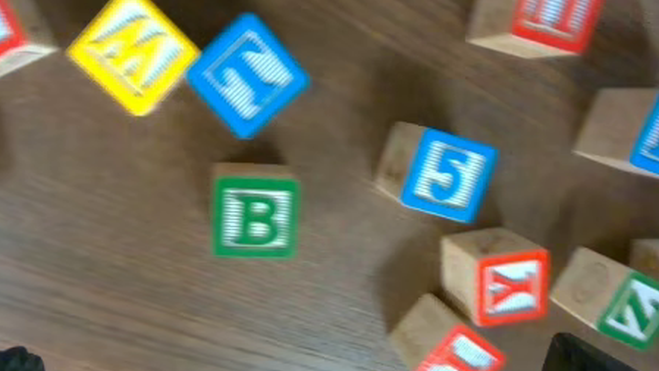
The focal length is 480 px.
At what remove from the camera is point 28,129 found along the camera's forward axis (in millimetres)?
174

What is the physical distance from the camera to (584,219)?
0.773 ft

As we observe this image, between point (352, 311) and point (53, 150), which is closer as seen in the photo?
point (53, 150)

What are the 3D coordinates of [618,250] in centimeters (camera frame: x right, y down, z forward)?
(13.8, 3.1, 24.3)

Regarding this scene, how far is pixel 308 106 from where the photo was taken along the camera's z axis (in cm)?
19.6

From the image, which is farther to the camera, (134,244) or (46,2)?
(134,244)

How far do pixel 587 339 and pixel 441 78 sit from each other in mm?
155

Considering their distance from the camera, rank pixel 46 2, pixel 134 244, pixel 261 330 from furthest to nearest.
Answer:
pixel 261 330 → pixel 134 244 → pixel 46 2

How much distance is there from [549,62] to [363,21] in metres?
0.084

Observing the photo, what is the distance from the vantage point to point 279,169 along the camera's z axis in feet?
0.610

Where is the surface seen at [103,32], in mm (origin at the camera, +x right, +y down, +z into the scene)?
(-72, -49, 146)

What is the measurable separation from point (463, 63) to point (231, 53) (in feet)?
0.332

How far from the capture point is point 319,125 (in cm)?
19.9

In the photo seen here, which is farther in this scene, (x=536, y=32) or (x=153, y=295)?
(x=153, y=295)

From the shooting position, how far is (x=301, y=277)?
211 mm

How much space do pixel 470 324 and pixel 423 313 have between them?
0.103ft

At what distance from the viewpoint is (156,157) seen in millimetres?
187

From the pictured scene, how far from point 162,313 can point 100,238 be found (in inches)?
1.67

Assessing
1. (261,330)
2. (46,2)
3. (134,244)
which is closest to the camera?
(46,2)

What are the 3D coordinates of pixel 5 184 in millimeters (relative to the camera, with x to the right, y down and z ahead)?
(-129, -1, 176)

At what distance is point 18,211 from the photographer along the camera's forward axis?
179mm

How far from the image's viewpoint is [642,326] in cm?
21.8

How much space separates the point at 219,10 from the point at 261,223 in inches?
3.28
